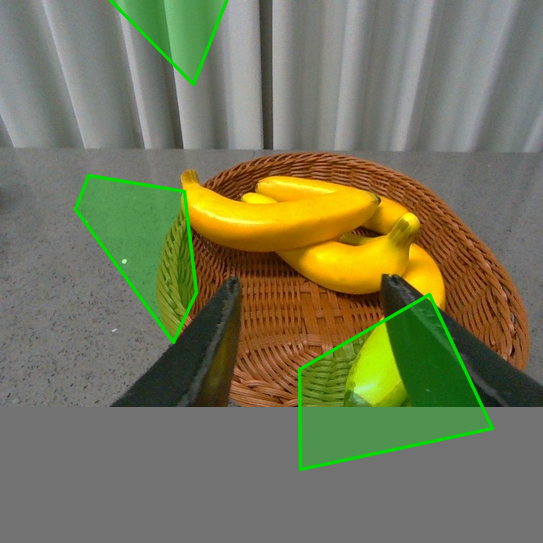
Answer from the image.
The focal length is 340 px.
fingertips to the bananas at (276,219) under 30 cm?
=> Yes
